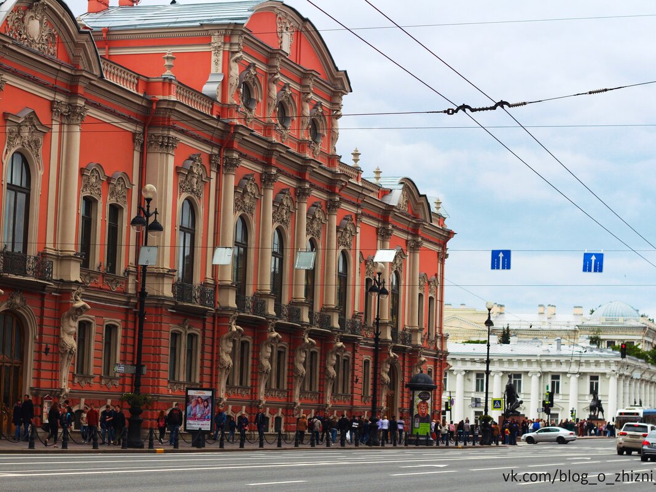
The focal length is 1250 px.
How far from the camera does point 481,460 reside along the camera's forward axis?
3824 cm

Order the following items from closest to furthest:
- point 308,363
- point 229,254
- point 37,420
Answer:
point 37,420 → point 229,254 → point 308,363

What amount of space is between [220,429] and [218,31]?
16409 mm

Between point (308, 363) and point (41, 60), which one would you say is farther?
point (308, 363)

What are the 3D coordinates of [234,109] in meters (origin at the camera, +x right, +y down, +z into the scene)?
(-3.81, -5.59, 51.38)

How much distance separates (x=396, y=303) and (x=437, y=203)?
35.6 ft

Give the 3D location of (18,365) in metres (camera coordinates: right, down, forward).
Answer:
(-9.94, 3.84, 40.31)

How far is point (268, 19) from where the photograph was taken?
2157 inches

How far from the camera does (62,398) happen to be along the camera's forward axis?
1629 inches

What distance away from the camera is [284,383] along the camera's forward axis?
57.1 m

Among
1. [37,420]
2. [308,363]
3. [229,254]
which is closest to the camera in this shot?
[37,420]

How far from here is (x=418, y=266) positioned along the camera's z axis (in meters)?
74.0

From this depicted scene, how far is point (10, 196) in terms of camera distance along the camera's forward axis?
40.0 meters

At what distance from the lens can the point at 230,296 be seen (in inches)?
2017

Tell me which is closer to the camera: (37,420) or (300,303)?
(37,420)

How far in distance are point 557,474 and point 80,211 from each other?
67.3 ft

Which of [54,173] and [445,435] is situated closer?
[54,173]

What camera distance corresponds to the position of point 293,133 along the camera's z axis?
5799cm

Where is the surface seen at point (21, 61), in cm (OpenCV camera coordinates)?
(-967, -582, 3969)

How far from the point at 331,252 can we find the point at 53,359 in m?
22.4

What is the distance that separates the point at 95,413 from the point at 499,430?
3453 cm

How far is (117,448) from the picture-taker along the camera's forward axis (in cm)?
3703

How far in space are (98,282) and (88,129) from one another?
5.35 m
